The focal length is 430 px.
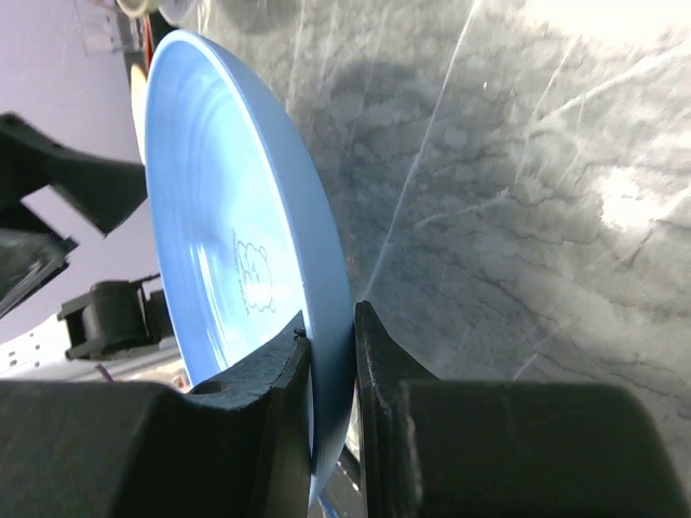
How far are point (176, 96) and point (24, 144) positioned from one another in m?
0.156

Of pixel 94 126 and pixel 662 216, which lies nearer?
pixel 662 216

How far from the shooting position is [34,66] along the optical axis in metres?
0.583

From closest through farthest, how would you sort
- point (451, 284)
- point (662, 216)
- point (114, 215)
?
point (662, 216) → point (451, 284) → point (114, 215)

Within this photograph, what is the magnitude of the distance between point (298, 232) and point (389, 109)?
82 millimetres

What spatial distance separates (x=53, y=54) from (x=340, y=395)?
2.327 ft

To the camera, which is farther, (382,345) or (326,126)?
(326,126)

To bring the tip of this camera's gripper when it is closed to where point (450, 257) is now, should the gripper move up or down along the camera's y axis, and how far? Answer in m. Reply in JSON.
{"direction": "up", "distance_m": 0.018}

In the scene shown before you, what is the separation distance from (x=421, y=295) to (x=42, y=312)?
30.62 inches

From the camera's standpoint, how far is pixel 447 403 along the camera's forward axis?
3.3 centimetres

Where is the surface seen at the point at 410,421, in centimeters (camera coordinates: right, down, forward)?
(0.4, 1.3, 3.2)

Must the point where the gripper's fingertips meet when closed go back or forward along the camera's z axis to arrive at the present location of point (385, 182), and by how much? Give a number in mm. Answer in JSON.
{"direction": "forward", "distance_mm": 25}

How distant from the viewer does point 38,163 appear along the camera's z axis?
11.16 inches

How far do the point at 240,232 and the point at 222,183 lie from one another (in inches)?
1.06

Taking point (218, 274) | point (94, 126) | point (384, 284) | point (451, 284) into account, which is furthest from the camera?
point (94, 126)

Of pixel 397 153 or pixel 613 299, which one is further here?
pixel 397 153

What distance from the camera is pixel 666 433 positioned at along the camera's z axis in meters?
0.101

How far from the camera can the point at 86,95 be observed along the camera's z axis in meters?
0.625

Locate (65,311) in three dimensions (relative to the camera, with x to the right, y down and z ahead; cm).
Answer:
(-32.0, 6.1, 46.5)

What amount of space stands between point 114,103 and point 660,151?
73.8 centimetres

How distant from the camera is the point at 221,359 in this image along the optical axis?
0.827ft

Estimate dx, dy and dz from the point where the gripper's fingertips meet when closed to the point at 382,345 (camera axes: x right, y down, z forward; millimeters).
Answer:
(12, 2, -50)

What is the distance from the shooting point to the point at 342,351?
113mm

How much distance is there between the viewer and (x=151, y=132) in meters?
0.219

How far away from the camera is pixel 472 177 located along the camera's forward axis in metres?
0.135

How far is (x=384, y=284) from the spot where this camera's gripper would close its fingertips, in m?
0.047

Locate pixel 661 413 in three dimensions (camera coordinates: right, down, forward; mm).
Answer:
(74, 38, 101)
